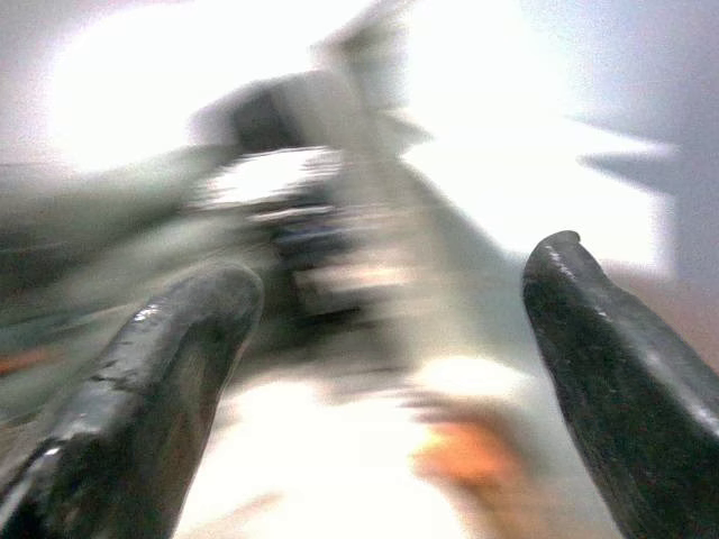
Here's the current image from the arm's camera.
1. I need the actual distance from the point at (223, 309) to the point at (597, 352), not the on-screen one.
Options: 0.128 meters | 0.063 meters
0.063 meters
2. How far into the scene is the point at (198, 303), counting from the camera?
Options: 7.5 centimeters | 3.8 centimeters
7.5 centimeters
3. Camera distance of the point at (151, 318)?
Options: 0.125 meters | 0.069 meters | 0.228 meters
0.069 meters
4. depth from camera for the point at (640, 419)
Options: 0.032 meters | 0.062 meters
0.062 meters
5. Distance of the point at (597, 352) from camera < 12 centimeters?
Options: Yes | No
Yes
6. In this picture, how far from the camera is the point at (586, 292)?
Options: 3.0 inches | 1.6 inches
3.0 inches
